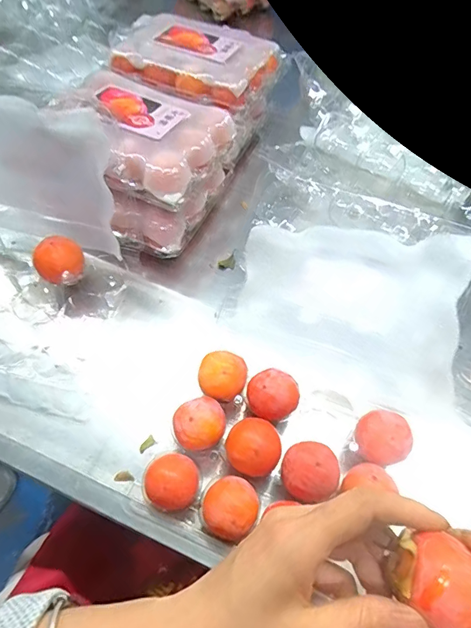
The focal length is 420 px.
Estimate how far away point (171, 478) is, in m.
0.297
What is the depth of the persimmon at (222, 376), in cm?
35.4
